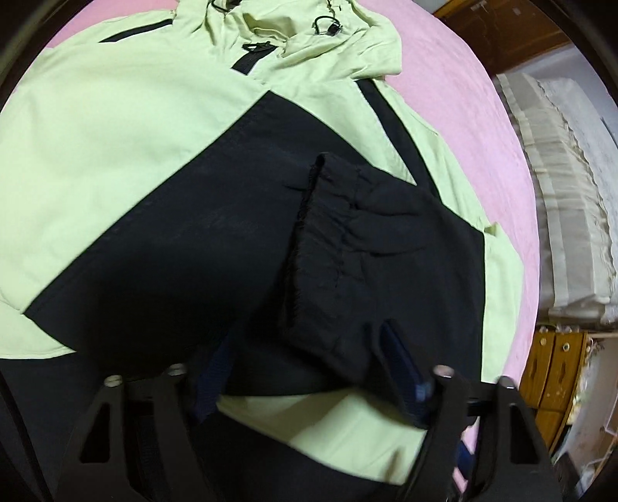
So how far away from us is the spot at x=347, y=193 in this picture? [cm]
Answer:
14.2 cm.
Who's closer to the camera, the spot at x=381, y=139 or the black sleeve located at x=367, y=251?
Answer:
The black sleeve located at x=367, y=251.
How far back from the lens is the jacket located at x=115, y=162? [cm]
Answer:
11.0 cm.
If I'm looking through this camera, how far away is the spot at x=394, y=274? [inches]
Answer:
5.9 in.
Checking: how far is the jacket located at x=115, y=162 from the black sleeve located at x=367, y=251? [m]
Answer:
0.177 m.
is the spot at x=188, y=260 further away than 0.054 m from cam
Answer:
Yes.
